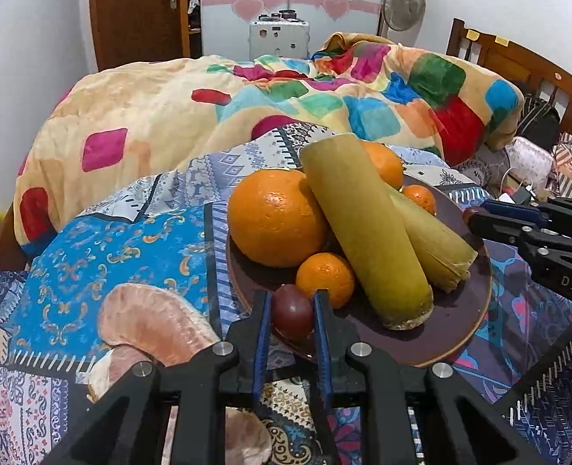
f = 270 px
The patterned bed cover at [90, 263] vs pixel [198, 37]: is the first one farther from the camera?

no

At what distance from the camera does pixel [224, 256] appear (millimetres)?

195 millimetres

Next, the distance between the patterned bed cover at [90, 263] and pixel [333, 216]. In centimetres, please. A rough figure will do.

20 centimetres

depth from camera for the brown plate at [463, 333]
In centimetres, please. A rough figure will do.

12 centimetres

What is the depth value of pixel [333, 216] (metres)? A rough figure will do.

0.14 metres

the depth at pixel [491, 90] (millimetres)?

406 millimetres

